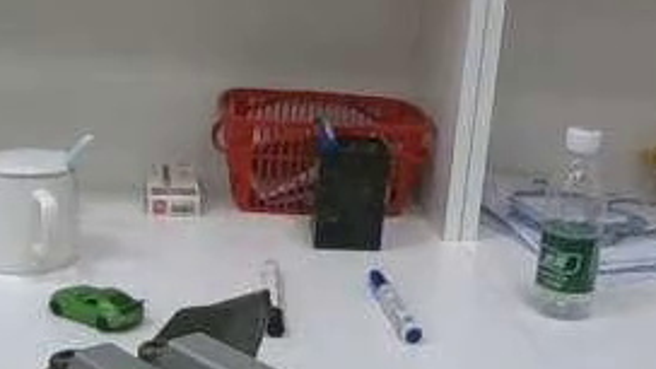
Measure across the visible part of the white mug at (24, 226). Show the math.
True size ≈ 11.1 cm
Edges: (24, 150), (24, 273)
Size in pixels = 273 - 150 = 123 px
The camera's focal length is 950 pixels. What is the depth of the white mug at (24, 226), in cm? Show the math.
Depth = focal length · true size / size in pixels = 950 · 11.1 / 123 = 85.7 cm
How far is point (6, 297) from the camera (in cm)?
79.4
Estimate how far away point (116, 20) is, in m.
1.162
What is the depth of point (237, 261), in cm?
93.4
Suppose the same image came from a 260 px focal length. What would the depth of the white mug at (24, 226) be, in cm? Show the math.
Depth = focal length · true size / size in pixels = 260 · 11.1 / 123 = 23.5 cm
